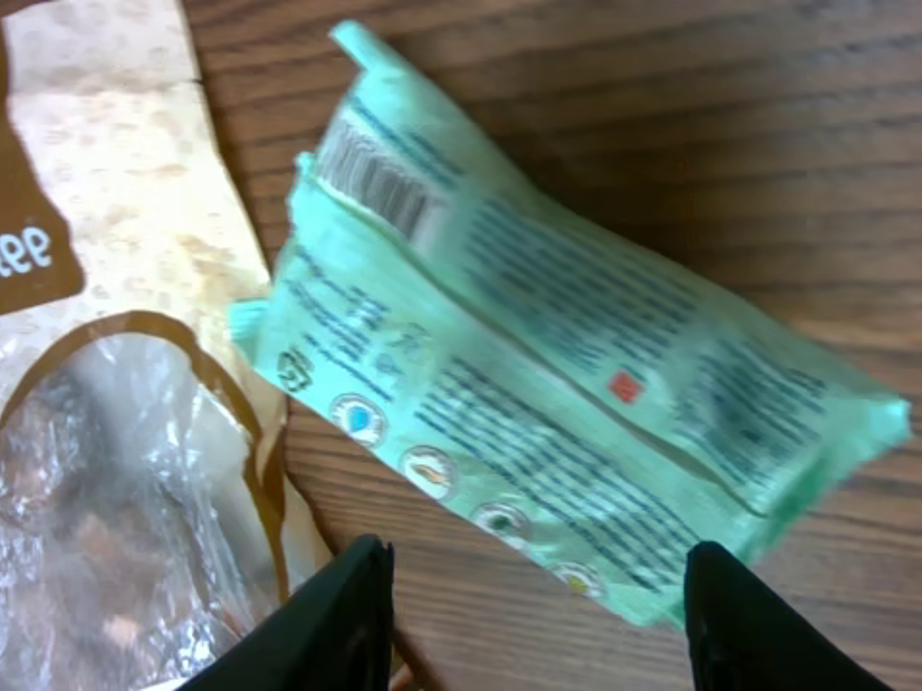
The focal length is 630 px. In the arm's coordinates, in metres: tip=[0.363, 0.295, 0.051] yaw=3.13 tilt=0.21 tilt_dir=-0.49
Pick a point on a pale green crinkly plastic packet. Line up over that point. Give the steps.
Pale green crinkly plastic packet: at (575, 390)
Going straight down, the gripper lands at: (583, 474)
Gap right in the image ≈ -0.002 m
Gap up in the image ≈ 0.017 m
Image right, in the arm's axes = (cos(yaw), sin(yaw)) = (cos(3.13), sin(3.13)) = (-1.000, 0.012)
Image up, in the arm's axes = (-sin(yaw), cos(yaw)) = (-0.012, -1.000)
Move = gap right · image right + gap up · image up = -0.002 · (-1.000, 0.012) + 0.017 · (-0.012, -1.000) = (0.002, -0.017) m
New position = tip + move = (0.363, 0.295) + (0.002, -0.017) = (0.365, 0.278) m
Distance to move = √(0.002² + (-0.017)²) = 0.017 m
Lined up already (within 0.02 m)? 0.017 < 0.02, so yes
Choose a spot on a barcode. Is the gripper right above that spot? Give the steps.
Barcode: at (358, 169)
Going straight down, the gripper lands at: (583, 474)
Gap right in the image ≈ -0.045 m
Gap up in the image ≈ 0.056 m
Image right, in the arm's axes = (cos(yaw), sin(yaw)) = (cos(3.13), sin(3.13)) = (-1.000, 0.012)
Image up, in the arm's axes = (-sin(yaw), cos(yaw)) = (-0.012, -1.000)
Move = gap right · image right + gap up · image up = -0.045 · (-1.000, 0.012) + 0.056 · (-0.012, -1.000) = (0.044, -0.057) m
New position = tip + move = (0.363, 0.295) + (0.044, -0.057) = (0.407, 0.238) m
Distance to move = √(0.044² + (-0.057)²) = 0.072 m
Lined up (within 0.02 m)? 0.072 ≥ 0.02, so no
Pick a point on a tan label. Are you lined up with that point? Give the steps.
Tan label: at (12, 262)
Going straight down, the gripper lands at: (583, 474)
Gap right in the image ≈ -0.142 m
Gap up in the image ≈ 0.033 m
Image right, in the arm's axes = (cos(yaw), sin(yaw)) = (cos(3.13), sin(3.13)) = (-1.000, 0.012)
Image up, in the arm's axes = (-sin(yaw), cos(yaw)) = (-0.012, -1.000)
Move = gap right · image right + gap up · image up = -0.142 · (-1.000, 0.012) + 0.033 · (-0.012, -1.000) = (0.142, -0.035) m
New position = tip + move = (0.363, 0.295) + (0.142, -0.035) = (0.505, 0.260) m
Distance to move = √(0.142² + (-0.035)²) = 0.146 m
Lined up (within 0.02 m)? 0.146 ≥ 0.02, so no
